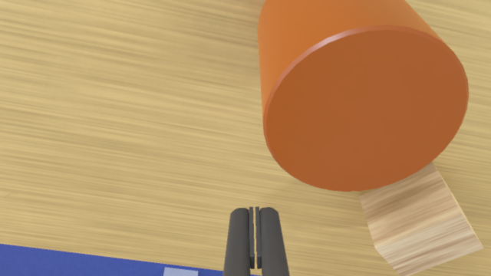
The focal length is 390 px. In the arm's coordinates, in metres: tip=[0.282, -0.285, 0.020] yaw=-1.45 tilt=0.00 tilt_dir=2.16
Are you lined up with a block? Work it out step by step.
Block: pixel (418, 222)
Going straight down, the gripper lands at: (252, 119)
Offset right in the picture: about 0.075 m
Offset up in the picture: about -0.040 m
Picture right, in the arm's axes = (cos(yaw), sin(yaw)) = (cos(-1.45), sin(-1.45)) = (0.121, -0.993)
Picture up, in the arm's axes = (-sin(yaw), cos(yaw)) = (0.993, 0.121)
Move = offset right * picture right + offset up * picture up = 0.075 * (0.121, -0.993) + (-0.040) * (0.993, 0.121) = (-0.031, -0.079) m
Goal = tip + move = (0.282, -0.285) + (-0.031, -0.079) = (0.251, -0.364) m
Distance to move = sqrt((-0.031)^2 + (-0.079)^2) = 0.085 m
Lined up (within 0.02 m)? 0.085 >= 0.02, so no
